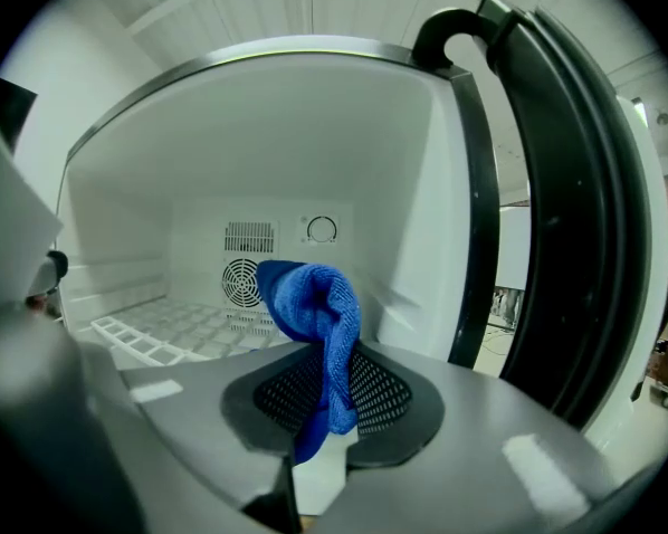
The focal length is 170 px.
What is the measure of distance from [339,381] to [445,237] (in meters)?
0.099

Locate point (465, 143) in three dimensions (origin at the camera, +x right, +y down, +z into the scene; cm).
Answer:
(5.5, -5.1, 4.9)

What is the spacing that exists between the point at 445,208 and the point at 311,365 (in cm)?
10.3

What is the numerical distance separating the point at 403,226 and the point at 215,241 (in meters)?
0.298

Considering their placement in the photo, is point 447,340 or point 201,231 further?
point 201,231

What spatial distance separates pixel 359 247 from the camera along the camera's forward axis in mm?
225

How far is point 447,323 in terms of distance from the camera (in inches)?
2.40

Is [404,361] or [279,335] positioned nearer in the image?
[404,361]

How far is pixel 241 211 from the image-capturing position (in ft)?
0.826

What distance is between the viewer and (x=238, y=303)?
26.1 cm

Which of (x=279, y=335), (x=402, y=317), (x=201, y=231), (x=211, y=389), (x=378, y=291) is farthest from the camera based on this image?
(x=201, y=231)

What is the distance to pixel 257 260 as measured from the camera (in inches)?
10.27

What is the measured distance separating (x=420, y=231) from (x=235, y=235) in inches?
10.96

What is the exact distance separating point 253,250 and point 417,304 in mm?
256

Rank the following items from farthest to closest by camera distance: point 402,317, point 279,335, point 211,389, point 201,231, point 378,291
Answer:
point 201,231 → point 279,335 → point 378,291 → point 402,317 → point 211,389

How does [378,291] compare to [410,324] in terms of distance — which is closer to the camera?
[410,324]

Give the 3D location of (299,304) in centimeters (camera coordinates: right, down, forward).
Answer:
(-2.0, 2.2, 9.6)

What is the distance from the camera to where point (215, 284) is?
0.264 metres

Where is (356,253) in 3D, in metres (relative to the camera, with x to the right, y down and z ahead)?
(0.032, -0.020, 0.236)

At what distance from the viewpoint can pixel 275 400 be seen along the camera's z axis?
0.200 feet

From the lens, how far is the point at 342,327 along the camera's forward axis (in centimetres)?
9.3

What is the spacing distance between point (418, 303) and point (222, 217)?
30.7cm

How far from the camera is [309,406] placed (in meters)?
0.087
